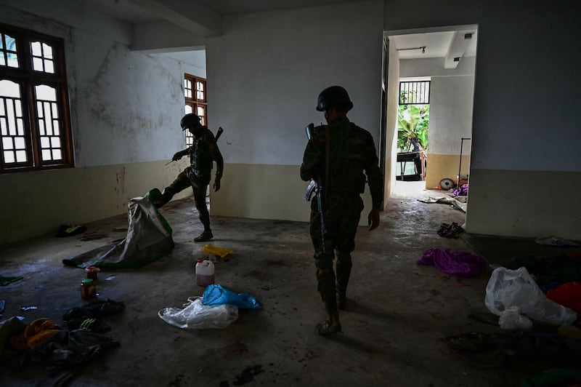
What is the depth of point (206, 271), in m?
3.20
